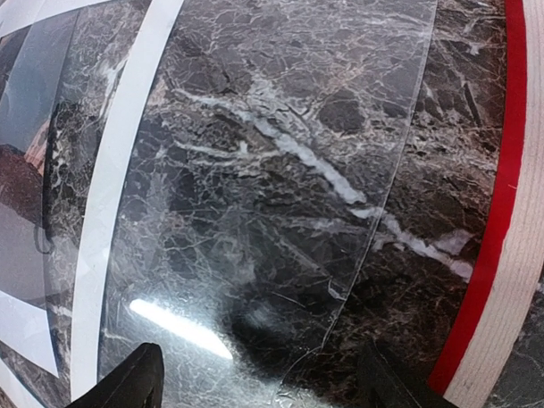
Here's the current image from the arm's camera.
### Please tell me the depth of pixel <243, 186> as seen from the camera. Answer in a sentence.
The estimated depth of pixel <243, 186> from the camera is 11.4 cm.

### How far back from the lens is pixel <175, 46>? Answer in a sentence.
Relative to the camera, pixel <175, 46> sits at a depth of 12.9 cm.

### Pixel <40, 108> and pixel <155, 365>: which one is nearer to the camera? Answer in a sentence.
Weighing pixel <40, 108> against pixel <155, 365> for camera distance, the nearer is pixel <155, 365>.

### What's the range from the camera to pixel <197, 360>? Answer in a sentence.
Pixel <197, 360> has a depth from the camera of 11.6 cm.

